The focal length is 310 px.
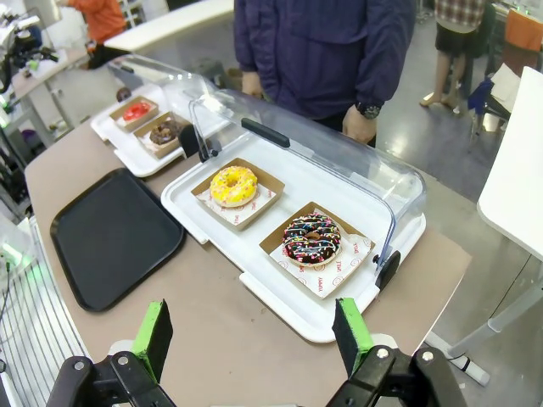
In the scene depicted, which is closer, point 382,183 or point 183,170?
point 382,183

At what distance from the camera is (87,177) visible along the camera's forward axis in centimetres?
73.0

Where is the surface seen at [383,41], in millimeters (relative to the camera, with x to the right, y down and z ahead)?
(242, -363, 561)

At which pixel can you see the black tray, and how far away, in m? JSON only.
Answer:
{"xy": [113, 236], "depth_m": 0.588}

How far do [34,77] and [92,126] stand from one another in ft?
4.259

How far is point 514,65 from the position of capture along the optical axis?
1702mm

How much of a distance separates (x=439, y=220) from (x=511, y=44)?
1.727 m

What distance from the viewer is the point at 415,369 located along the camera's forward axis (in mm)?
83

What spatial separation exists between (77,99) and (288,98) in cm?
273.9

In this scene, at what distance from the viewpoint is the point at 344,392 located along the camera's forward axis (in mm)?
75

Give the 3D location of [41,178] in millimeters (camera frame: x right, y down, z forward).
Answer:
(-730, -100, 772)

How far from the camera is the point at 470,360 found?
39.34 inches

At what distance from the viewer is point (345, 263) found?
0.462m

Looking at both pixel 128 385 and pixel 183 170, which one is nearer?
pixel 128 385

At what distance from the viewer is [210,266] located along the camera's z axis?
518 millimetres

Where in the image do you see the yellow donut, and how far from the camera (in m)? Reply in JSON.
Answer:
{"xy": [233, 186], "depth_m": 0.591}

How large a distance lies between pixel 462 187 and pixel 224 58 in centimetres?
172.4

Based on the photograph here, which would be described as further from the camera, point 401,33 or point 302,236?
point 401,33

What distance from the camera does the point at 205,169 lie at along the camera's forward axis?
65.3cm
